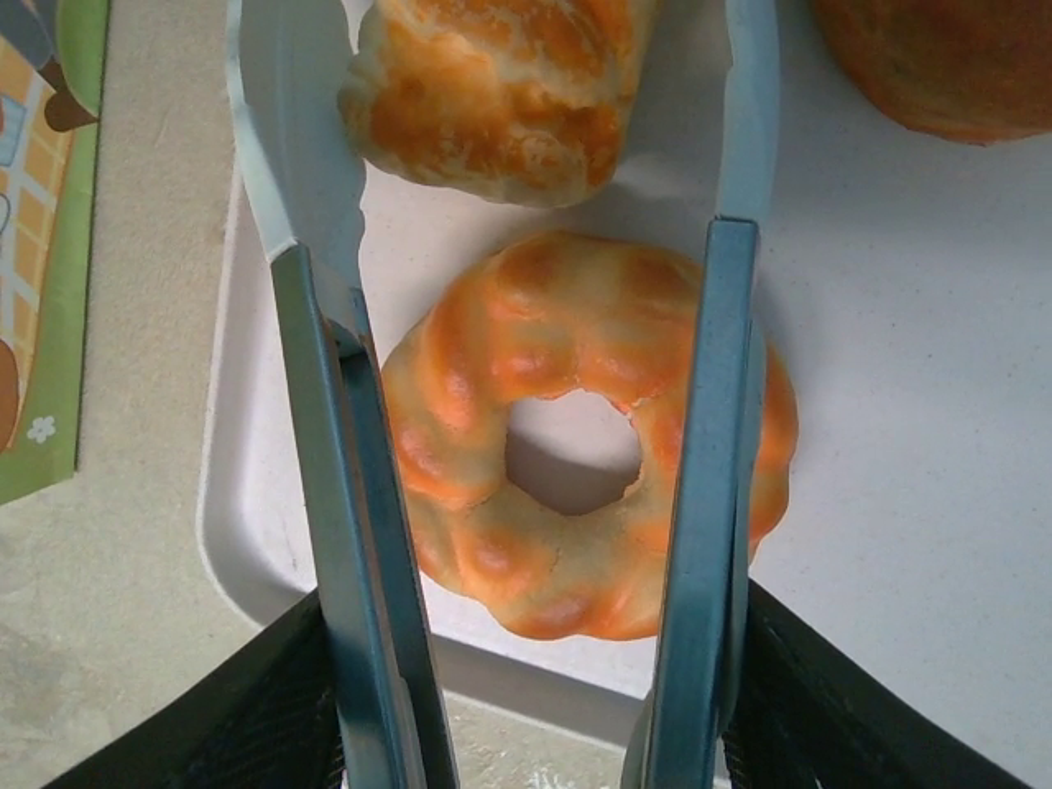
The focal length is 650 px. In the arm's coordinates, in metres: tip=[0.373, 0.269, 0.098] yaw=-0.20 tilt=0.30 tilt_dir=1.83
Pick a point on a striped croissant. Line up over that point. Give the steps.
Striped croissant: at (493, 91)
Where the gripper would land: (579, 444)
Error right in the picture ≈ -0.013 m
Error up in the picture ≈ 0.081 m
Picture right, in the arm's axes = (cos(yaw), sin(yaw)) = (cos(-0.20), sin(-0.20)) = (0.980, -0.199)
Picture up, in the arm's axes = (-sin(yaw), cos(yaw)) = (0.199, 0.980)
Move = error right × picture right + error up × picture up = -0.013 × (0.980, -0.199) + 0.081 × (0.199, 0.980) = (0.003, 0.082) m
Target = tip + move = (0.373, 0.269) + (0.003, 0.082) = (0.376, 0.351) m
Distance to move = √(0.003² + 0.082²) = 0.082 m
Lined up before moving (within 0.02 m)? 0.082 ≥ 0.02, so no
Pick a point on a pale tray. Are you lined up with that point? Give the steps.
Pale tray: at (921, 411)
Where the gripper would land: (579, 444)
Error right in the picture ≈ 0.087 m
Error up in the picture ≈ 0.010 m
Picture right, in the arm's axes = (cos(yaw), sin(yaw)) = (cos(-0.20), sin(-0.20)) = (0.980, -0.199)
Picture up, in the arm's axes = (-sin(yaw), cos(yaw)) = (0.199, 0.980)
Move = error right × picture right + error up × picture up = 0.087 × (0.980, -0.199) + 0.010 × (0.199, 0.980) = (0.087, -0.008) m
Target = tip + move = (0.373, 0.269) + (0.087, -0.008) = (0.460, 0.261) m
Distance to move = √(0.087² + (-0.008)²) = 0.087 m
Lined up (within 0.02 m)? 0.087 ≥ 0.02, so no
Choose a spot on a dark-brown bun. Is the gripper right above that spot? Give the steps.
Dark-brown bun: at (954, 58)
Where the gripper would land: (579, 444)
Error right in the picture ≈ 0.071 m
Error up in the picture ≈ 0.085 m
Picture right, in the arm's axes = (cos(yaw), sin(yaw)) = (cos(-0.20), sin(-0.20)) = (0.980, -0.199)
Picture up, in the arm's axes = (-sin(yaw), cos(yaw)) = (0.199, 0.980)
Move = error right × picture right + error up × picture up = 0.071 × (0.980, -0.199) + 0.085 × (0.199, 0.980) = (0.086, 0.069) m
Target = tip + move = (0.373, 0.269) + (0.086, 0.069) = (0.459, 0.338) m
Distance to move = √(0.086² + 0.069²) = 0.110 m
Lined up (within 0.02 m)? 0.110 ≥ 0.02, so no
